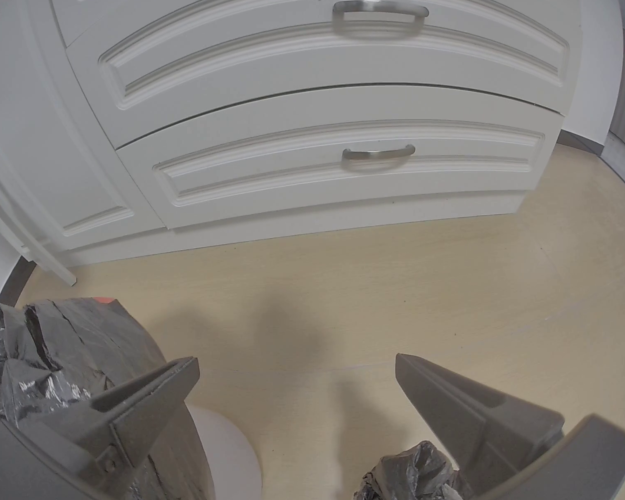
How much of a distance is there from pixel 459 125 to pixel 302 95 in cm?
23.5

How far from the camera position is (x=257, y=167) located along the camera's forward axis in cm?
30.2

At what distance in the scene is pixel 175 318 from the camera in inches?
13.10

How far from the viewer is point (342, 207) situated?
0.38m

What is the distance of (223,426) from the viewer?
219 millimetres

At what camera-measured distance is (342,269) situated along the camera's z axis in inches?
14.62

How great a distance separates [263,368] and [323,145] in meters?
0.33

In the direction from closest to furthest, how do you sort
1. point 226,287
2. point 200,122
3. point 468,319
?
point 200,122 → point 468,319 → point 226,287

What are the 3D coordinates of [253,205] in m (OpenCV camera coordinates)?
(-0.101, -0.076, 0.354)

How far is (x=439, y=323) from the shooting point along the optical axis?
0.954 feet

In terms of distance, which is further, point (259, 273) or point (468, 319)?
point (259, 273)

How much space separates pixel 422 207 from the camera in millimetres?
393

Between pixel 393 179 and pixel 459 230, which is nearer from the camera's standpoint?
pixel 393 179

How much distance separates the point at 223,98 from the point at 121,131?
0.560 feet

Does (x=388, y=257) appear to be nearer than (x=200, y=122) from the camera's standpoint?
No

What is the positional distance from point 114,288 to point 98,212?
0.639 feet

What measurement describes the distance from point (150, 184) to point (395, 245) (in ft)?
1.49

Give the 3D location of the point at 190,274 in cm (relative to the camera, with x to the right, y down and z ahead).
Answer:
(-25.1, 5.1, 39.6)

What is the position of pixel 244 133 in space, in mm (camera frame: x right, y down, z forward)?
(-90, -158, 260)

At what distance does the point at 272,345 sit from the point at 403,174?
33.8cm

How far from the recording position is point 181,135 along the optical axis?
24.5cm

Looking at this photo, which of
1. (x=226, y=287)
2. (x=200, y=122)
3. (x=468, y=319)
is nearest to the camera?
(x=200, y=122)

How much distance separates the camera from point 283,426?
0.22 meters
